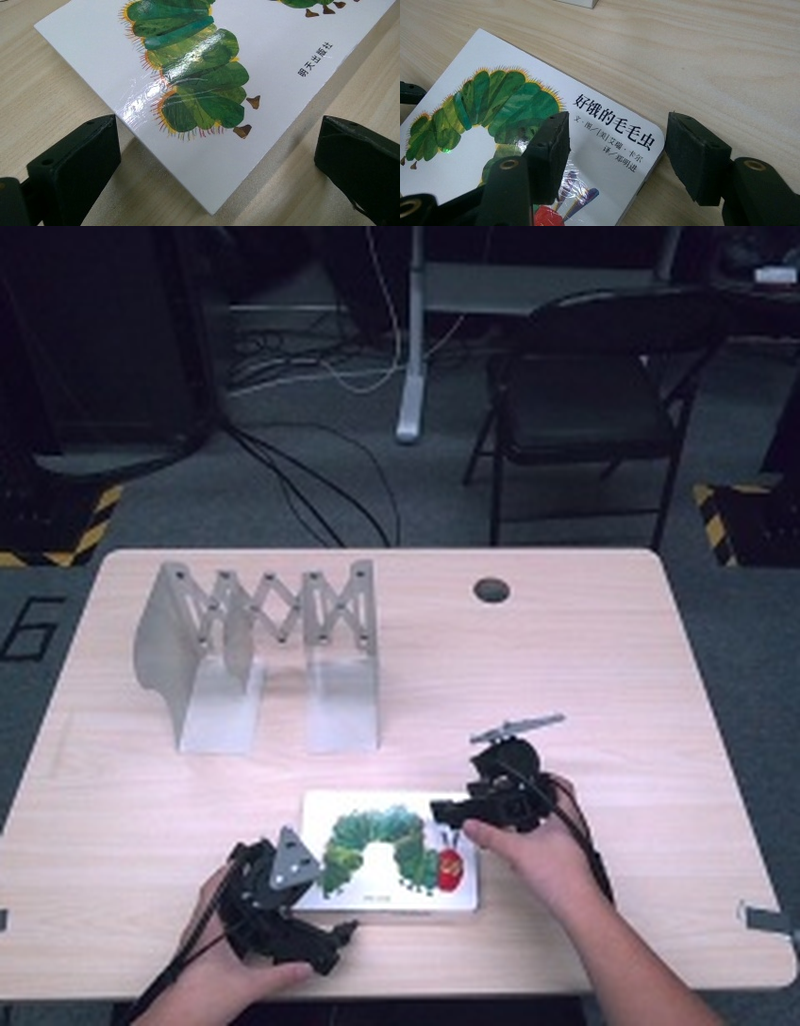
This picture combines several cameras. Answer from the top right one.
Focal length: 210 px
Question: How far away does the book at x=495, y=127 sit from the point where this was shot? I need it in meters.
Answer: 0.136 meters.

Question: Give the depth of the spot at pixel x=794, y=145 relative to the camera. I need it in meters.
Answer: 0.099 meters.

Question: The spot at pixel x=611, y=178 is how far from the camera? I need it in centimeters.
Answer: 9.2 centimeters.

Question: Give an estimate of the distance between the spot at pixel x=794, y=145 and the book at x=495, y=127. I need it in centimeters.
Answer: 16.8 centimeters.

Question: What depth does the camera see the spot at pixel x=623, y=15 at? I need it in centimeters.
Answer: 15.4 centimeters.

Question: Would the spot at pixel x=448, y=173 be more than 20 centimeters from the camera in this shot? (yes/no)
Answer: No.

